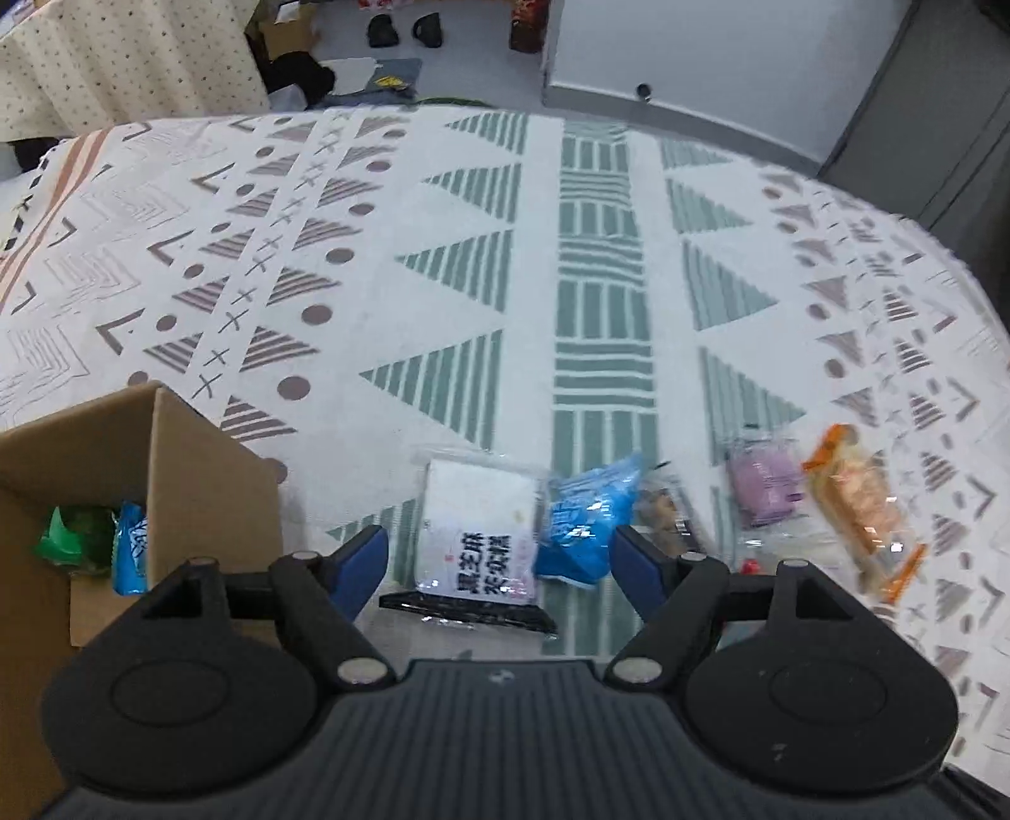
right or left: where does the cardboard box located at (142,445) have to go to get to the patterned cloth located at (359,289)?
Right.
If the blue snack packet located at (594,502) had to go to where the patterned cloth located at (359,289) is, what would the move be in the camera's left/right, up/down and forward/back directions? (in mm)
Left: 122 mm, up: 111 mm and forward: 68 mm.
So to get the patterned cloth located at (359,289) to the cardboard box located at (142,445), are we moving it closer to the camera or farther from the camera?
Closer.
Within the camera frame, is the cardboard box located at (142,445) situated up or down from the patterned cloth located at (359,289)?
Down.
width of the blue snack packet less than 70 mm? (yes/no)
Yes.
